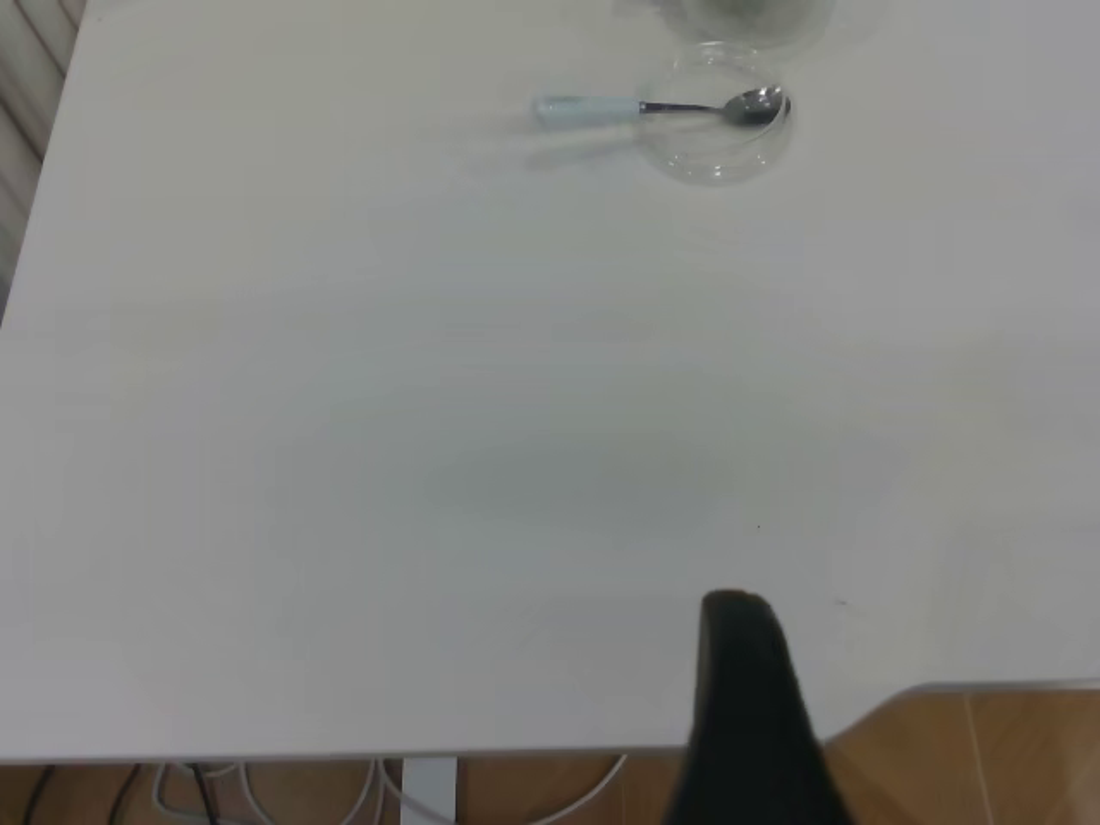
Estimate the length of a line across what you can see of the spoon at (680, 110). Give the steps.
True span ≈ 13.8 cm
Endpoints: (537, 117), (789, 105)
Span in pixels = √((789 − 537)² + (117 − 105)²) = 252 px
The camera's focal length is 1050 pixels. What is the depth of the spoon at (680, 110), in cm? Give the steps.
Distance = focal length × true span ÷ span in pixels = 1050 × 13.8 ÷ 252 = 57.5 cm
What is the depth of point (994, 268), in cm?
53.2
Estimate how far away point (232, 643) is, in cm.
46.7
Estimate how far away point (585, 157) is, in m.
0.57
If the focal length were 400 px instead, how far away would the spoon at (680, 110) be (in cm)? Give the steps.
Distance = focal length × true span ÷ span in pixels = 400 × 13.8 ÷ 252 = 21.9 cm
